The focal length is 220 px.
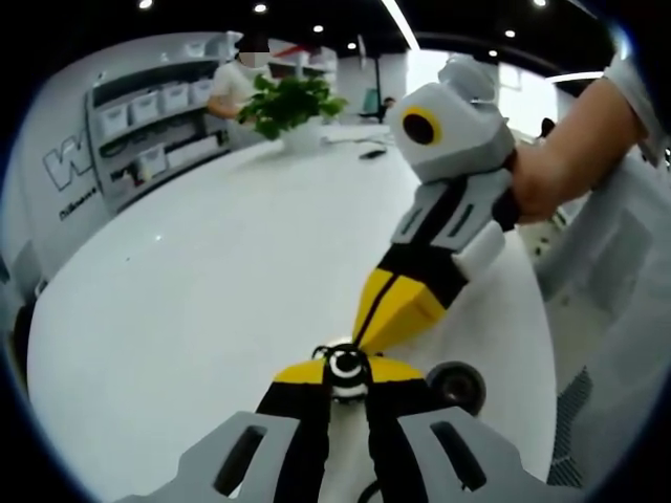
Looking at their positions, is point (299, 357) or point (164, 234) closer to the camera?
point (299, 357)

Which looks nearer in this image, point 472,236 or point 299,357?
point 472,236

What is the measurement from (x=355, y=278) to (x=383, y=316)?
0.316 ft

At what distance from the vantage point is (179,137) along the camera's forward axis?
1747 millimetres

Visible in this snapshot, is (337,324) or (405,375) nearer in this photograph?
(405,375)

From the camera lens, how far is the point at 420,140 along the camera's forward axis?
0.125 m

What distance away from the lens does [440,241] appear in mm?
107

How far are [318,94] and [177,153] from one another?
199.3 centimetres

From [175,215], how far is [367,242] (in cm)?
43.0

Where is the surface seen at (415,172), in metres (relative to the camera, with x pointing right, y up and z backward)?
(0.057, 0.066, -0.157)

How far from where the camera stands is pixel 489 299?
0.168 metres

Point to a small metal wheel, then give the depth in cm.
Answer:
(345,367), 11.9 cm

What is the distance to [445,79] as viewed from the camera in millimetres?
96

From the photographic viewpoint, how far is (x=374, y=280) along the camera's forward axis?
0.440ft

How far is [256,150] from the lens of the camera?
92.9cm

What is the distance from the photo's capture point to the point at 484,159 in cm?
10.4

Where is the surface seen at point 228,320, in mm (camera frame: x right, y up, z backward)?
(-98, -55, -171)

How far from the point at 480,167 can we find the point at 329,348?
0.487 feet
